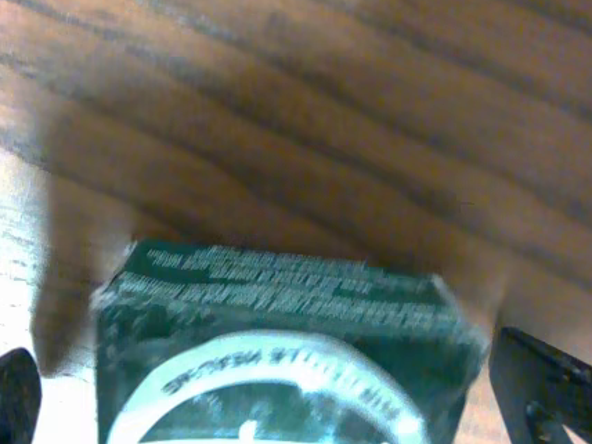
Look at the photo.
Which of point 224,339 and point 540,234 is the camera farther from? point 540,234
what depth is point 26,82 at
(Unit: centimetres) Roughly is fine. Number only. 8
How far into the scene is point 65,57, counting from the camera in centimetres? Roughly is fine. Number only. 8
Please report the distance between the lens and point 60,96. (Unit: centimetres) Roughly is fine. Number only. 8
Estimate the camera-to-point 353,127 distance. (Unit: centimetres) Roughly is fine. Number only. 9
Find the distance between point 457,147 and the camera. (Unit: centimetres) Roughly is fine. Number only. 9
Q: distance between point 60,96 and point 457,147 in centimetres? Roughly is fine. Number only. 8
